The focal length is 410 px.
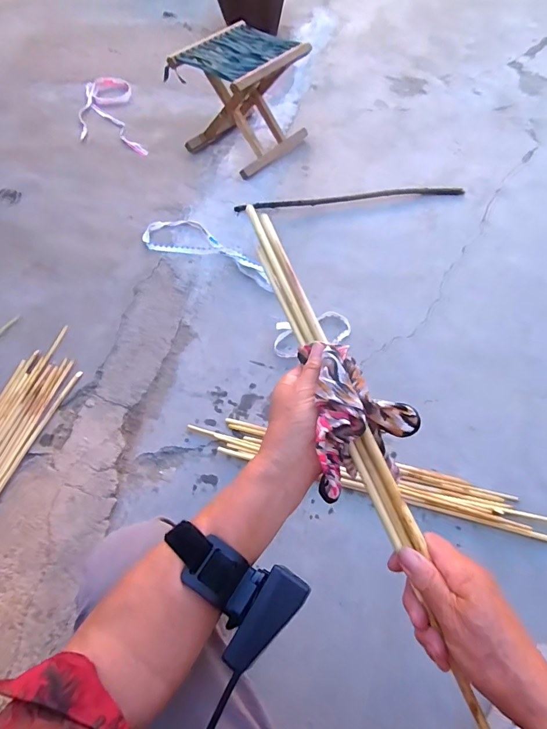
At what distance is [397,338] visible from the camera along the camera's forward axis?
3.035 ft

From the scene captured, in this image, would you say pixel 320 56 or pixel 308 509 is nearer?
pixel 308 509

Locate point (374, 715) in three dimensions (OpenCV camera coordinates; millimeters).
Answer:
(149, 516, 605)

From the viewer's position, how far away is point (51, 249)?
111.5 centimetres

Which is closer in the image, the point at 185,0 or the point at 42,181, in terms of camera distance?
the point at 42,181

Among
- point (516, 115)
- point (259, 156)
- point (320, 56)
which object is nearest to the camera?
point (259, 156)

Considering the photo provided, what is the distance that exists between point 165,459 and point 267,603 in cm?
56.6

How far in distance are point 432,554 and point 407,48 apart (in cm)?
193.5

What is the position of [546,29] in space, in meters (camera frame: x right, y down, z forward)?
(1.061, -1.304, 1.605)

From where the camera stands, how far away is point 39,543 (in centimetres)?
73.4

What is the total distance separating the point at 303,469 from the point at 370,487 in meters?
0.063

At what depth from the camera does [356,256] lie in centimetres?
109.3

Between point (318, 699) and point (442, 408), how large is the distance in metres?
0.559

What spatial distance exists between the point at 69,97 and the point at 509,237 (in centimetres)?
164.7

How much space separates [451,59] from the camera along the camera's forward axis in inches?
61.01

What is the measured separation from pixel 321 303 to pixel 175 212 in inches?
20.75

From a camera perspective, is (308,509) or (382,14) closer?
(308,509)

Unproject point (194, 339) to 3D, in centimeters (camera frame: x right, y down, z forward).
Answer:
(-18.4, -5.8, 96.3)

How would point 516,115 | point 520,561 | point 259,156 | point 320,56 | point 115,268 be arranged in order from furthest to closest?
point 320,56 → point 516,115 → point 259,156 → point 115,268 → point 520,561

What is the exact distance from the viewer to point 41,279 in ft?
3.516

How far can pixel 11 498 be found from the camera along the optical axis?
2.568 feet

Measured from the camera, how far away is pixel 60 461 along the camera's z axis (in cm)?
81.6

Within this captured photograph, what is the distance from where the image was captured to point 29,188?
4.020 ft
